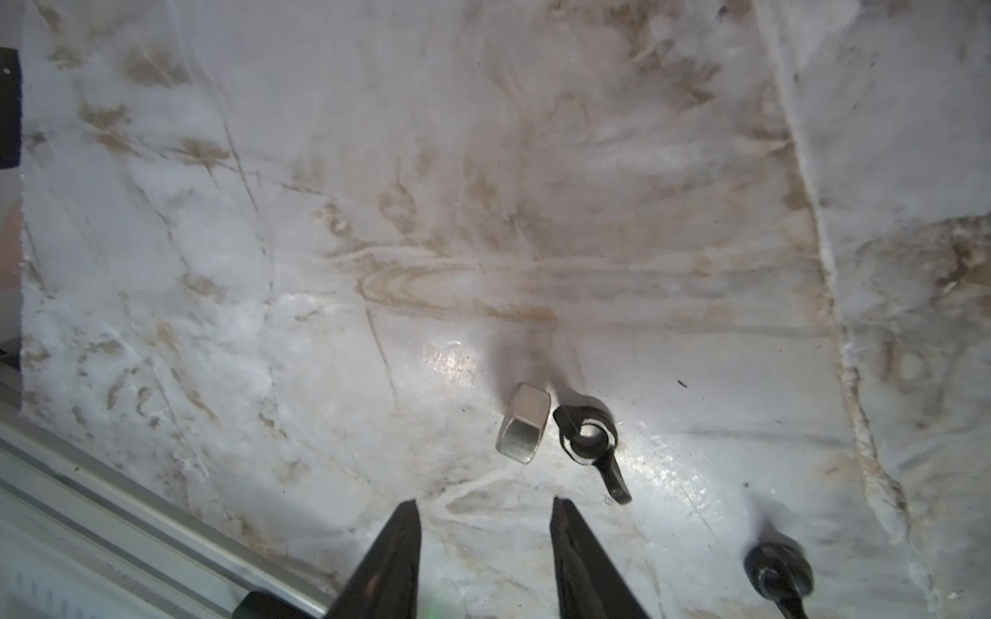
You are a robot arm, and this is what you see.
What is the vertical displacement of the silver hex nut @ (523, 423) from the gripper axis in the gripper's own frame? Up by 10 mm.
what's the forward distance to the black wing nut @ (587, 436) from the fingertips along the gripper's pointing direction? 37 mm.
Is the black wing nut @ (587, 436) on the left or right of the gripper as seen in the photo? Right.
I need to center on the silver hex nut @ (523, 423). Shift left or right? Right.
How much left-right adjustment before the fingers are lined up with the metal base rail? Left by 213 mm.
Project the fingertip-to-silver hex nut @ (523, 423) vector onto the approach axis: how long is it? 26 mm.
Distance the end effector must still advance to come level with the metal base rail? 73 mm.
